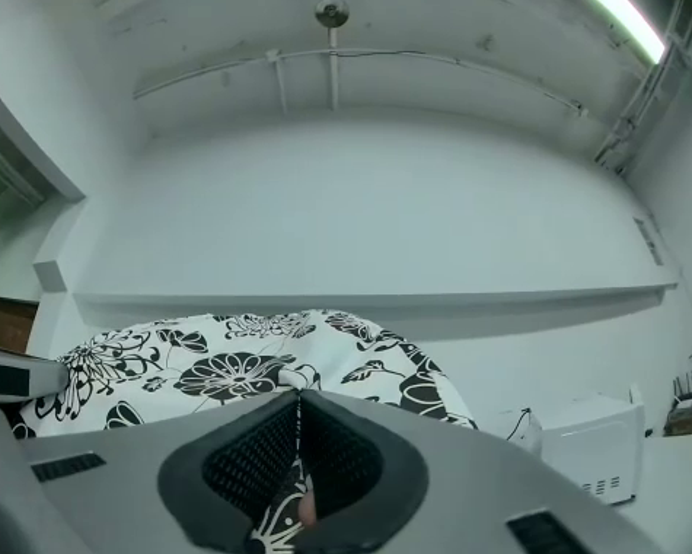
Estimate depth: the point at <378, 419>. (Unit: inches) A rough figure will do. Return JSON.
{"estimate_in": 3}
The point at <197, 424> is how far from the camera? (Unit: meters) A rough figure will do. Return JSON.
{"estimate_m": 0.06}
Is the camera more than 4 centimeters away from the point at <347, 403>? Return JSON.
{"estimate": true}
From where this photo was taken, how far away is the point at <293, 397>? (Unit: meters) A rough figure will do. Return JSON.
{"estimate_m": 0.09}
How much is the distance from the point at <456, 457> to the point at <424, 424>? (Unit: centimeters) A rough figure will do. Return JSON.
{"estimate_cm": 2}
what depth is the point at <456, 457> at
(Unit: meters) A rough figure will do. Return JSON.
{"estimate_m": 0.05}
